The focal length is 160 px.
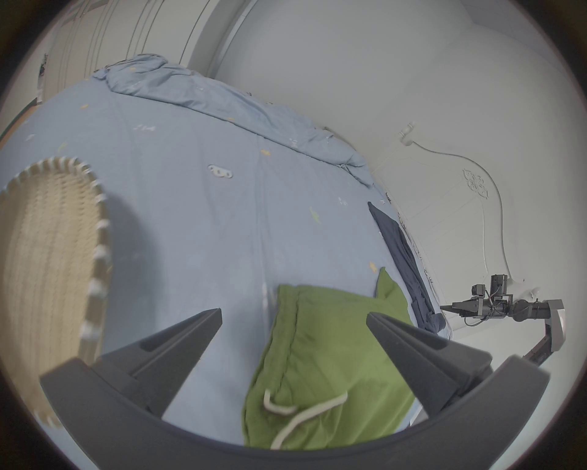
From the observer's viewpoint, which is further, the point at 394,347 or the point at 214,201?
the point at 214,201

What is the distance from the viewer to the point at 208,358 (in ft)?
0.426

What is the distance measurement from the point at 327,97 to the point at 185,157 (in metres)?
1.527

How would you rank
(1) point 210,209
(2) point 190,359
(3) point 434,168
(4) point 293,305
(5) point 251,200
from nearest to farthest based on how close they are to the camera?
(2) point 190,359 → (4) point 293,305 → (1) point 210,209 → (5) point 251,200 → (3) point 434,168

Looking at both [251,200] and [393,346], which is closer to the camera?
[393,346]

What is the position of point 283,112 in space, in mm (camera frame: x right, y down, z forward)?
(-50, -556, 607)

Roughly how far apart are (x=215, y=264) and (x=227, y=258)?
0.066 ft

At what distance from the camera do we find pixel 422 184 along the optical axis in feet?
2.810

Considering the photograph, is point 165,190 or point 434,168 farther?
point 434,168

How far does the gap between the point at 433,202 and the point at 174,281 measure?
1.220 meters

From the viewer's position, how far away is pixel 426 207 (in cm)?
82.1

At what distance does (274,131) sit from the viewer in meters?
0.508

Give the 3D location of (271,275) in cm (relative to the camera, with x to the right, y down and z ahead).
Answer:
(-3.4, 6.1, 23.3)

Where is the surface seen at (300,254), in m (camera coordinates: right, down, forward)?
(0.012, 0.036, 0.289)

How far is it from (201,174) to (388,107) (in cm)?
182.5

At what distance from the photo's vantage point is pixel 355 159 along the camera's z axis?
2.619ft

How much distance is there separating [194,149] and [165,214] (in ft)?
0.602

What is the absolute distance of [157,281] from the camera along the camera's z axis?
5.55 inches

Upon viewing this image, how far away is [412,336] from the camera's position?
0.179 ft

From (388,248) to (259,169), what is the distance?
1.779 feet

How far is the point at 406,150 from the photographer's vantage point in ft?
3.185

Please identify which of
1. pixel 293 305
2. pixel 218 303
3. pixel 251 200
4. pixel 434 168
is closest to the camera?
pixel 218 303

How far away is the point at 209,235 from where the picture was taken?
0.686 ft
